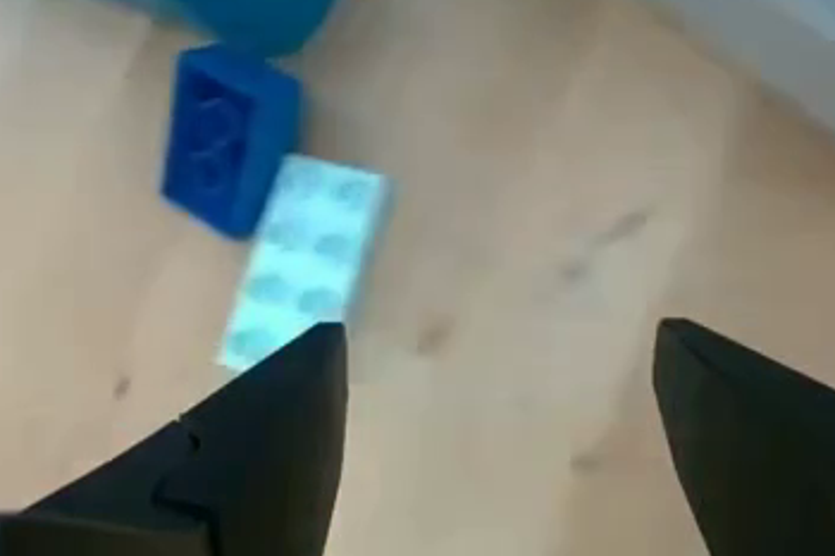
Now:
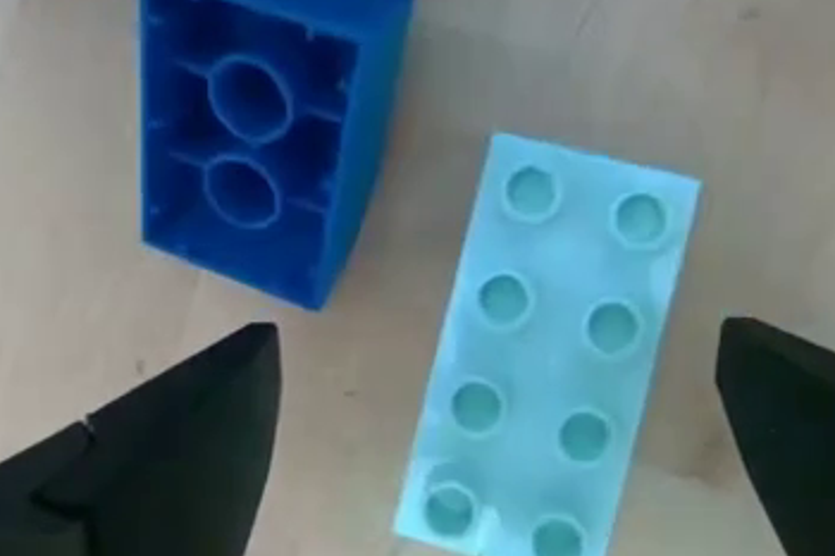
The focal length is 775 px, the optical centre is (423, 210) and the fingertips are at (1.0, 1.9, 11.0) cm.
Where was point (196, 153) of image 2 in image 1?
[191, 150]
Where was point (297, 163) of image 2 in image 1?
[233, 160]
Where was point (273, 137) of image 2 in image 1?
[223, 144]
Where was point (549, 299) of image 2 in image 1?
[303, 232]
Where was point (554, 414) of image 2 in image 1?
[296, 291]
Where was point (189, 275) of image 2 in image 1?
[181, 215]
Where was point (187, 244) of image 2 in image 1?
[181, 197]
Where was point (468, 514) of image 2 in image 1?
[245, 339]
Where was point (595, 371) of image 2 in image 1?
[320, 270]
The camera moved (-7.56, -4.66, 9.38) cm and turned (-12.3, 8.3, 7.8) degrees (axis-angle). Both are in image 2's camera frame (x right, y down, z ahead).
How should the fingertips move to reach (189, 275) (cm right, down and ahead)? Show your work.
Match in image 1: (181, 215)
Lens distortion: small
With the camera's turn undone = (181, 215) rotated by (12.3, -8.3, -7.8) degrees = (37, 86)
Disparity in y = 86 − 275 = -189 px
Pixels from centre = 86 − 210 = -124 px
Depth = (focal length × move down − pixels from centre × move ahead) / disparity = (775 × (-4.66) − (-124) × 9.38) / (-189) = (-3611.5 − (-1163.12)) / (-189) = -2448.38 / (-189) = 13.0 cm
Right of the camera = (x − centre x) × depth / focal length = (189 − 423) × 13.0 / 775 = -3.9 cm
Down from the camera = (y − centre y) × depth / focal length = (275 − 210) × 13.0 / 775 = 1.1 cm
From the fingertips = (right, down, depth) − fingertips = (-3.9, 1.1, 13.0) − (1.0, 1.9, 11.0) = (-4.9, -0.8, 2.0) cm
Is that point where the fingertips would close? no
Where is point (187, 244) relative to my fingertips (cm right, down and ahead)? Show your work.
Match in image 1: (181, 197)
Lens distortion: small
With the camera's turn undone = (181, 197) rotated by (12.3, -8.3, -7.8) degrees = (32, 66)
Disparity in y = 66 − 244 = -178 px
Pixels from centre = 66 − 210 = -144 px
Depth = (focal length × move down − pixels from centre × move ahead) / disparity = (775 × (-4.66) − (-144) × 9.38) / (-178) = (-3611.5 − (-1350.72)) / (-178) = -2260.78 / (-178) = 12.7 cm
Right of the camera = (x − centre x) × depth / focal length = (187 − 423) × 12.7 / 775 = -3.9 cm
Down from the camera = (y − centre y) × depth / focal length = (244 − 210) × 12.7 / 775 = 0.6 cm
From the fingertips = (right, down, depth) − fingertips = (-3.9, 0.6, 12.7) − (1.0, 1.9, 11.0) = (-4.9, -1.3, 1.7) cm
Is that point where the fingertips would close? no
